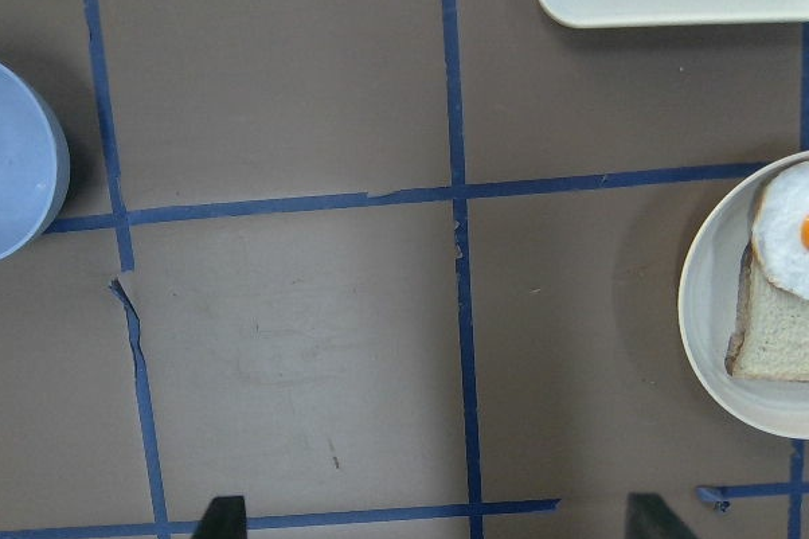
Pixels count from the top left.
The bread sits 0.374 m from the gripper's fingertips.
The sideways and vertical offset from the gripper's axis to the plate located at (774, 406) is 0.267 m to the right and 0.060 m down.
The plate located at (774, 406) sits 0.393 m from the gripper's fingertips.
